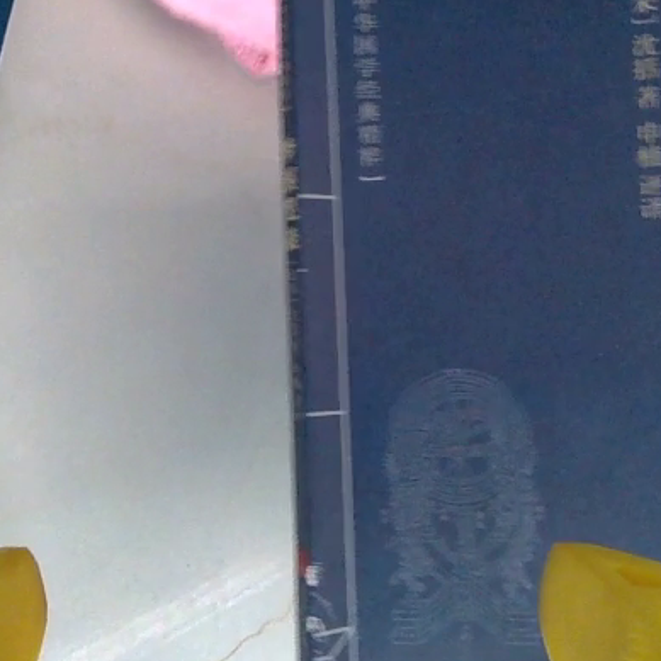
the dark blue book located at column 556, row 218 camera range: 14 cm
side shift to align with the dark blue book located at column 556, row 218: Right 6 cm
EE-frame vertical error the dark blue book located at column 556, row 218: Up 3 cm
